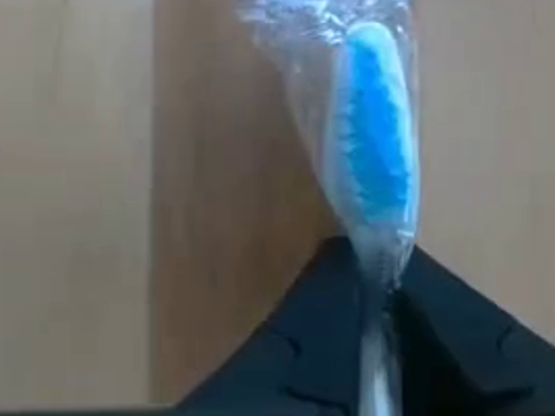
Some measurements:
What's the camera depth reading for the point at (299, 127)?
Approx. 9.0 centimeters
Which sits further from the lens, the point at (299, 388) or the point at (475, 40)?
The point at (475, 40)
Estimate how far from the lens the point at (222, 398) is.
Approx. 6.1 centimeters
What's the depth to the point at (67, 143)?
Approx. 9.0 centimeters
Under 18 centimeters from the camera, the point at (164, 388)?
Yes
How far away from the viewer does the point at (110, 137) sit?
Approx. 9.0 centimeters
